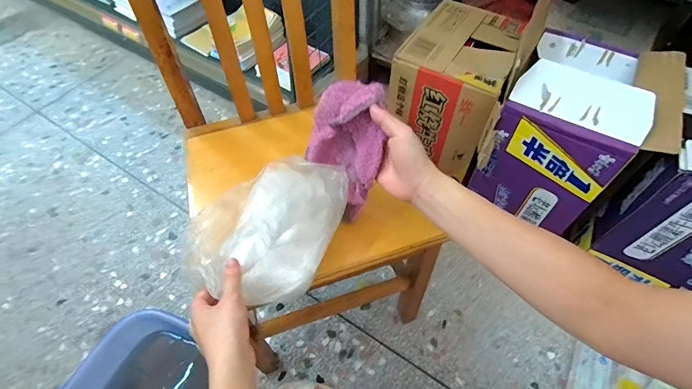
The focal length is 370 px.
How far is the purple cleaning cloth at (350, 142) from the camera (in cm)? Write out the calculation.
Endpoints: (374, 81), (343, 221)
Physical size ≈ 19.1 cm
Size in the image = sqrt((374 - 343)^2 + (221 - 81)^2) = 143 px
Distance = focal length * physical size / size in the image = 370 * 19.1 / 143 = 49.4 cm
